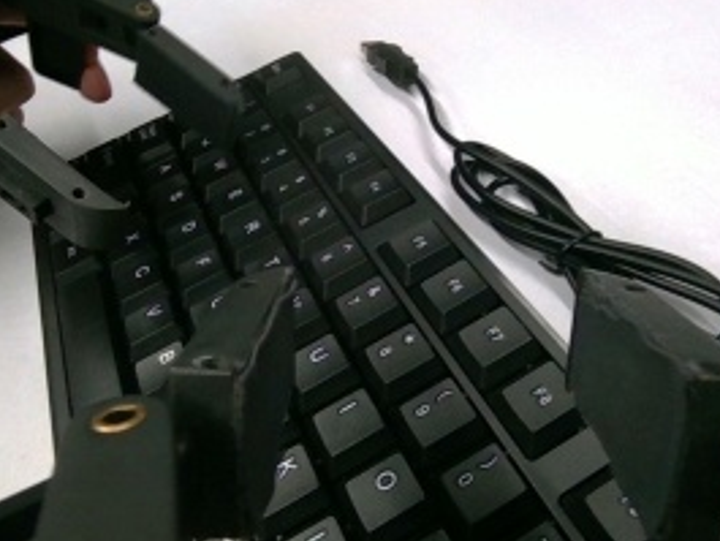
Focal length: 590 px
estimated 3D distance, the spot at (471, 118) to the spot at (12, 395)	19.2 centimetres
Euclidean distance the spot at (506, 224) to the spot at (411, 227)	3.1 centimetres
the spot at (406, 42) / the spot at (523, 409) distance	20.8 centimetres
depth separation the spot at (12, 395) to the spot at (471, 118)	4.3 centimetres
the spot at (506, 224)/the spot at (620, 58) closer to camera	the spot at (506, 224)
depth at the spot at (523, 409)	13.1 centimetres
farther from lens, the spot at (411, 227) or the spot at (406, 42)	the spot at (406, 42)
